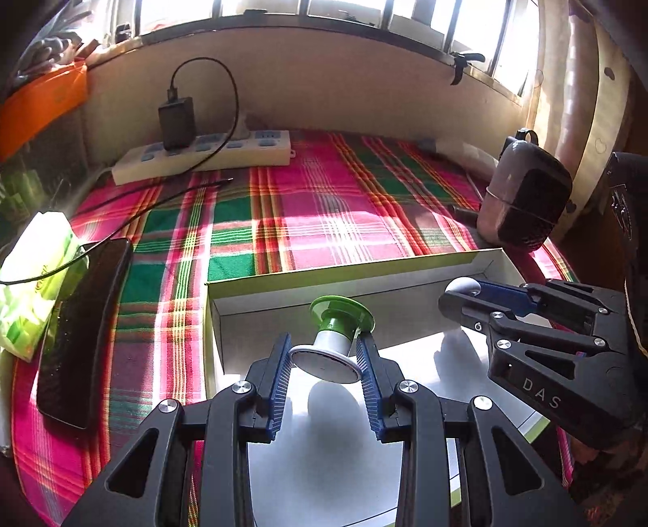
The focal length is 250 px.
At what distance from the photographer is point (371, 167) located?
1.066 feet

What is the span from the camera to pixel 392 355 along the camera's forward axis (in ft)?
0.498

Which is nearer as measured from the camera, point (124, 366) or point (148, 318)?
point (124, 366)

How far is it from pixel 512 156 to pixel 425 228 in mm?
130

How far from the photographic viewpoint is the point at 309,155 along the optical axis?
1.061ft

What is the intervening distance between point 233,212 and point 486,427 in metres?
0.240

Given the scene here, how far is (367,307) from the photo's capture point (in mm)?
173

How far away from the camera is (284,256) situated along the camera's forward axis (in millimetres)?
194

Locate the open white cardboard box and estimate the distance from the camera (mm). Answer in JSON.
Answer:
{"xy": [365, 272], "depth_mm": 160}

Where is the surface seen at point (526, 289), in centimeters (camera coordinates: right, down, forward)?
(13.7, 0.9, 12.8)

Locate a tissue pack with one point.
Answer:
(34,251)

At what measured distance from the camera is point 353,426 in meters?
0.121

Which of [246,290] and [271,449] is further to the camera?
[246,290]

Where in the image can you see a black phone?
(81,337)

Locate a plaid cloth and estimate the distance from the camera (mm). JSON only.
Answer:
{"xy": [324, 203], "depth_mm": 246}

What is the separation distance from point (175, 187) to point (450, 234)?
32.3 cm

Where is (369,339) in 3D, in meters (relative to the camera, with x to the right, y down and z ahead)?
(0.021, 0.029, 0.110)

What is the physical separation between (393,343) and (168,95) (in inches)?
14.76

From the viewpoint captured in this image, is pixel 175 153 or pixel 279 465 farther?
pixel 175 153

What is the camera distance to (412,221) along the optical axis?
25.2 centimetres

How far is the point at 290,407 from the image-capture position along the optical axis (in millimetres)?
124
